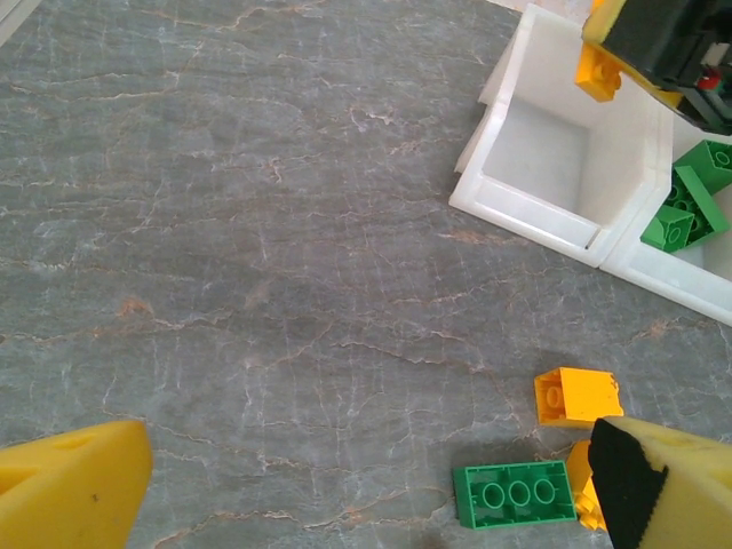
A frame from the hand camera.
Question: To drag the green lego located at (x=511, y=494) toward the middle of the image, which side of it do you hold, right or left?
Answer: left

Question: If the gripper were lined up over the green brick located at (x=667, y=233) but meant to reach the green lego located at (x=511, y=494), which way should it shift in the image, right or left?
Answer: left

Question: If the arm jogs its gripper a bit to the right in the camera image, does that move it away from or toward the green brick located at (x=667, y=233)?
Answer: toward

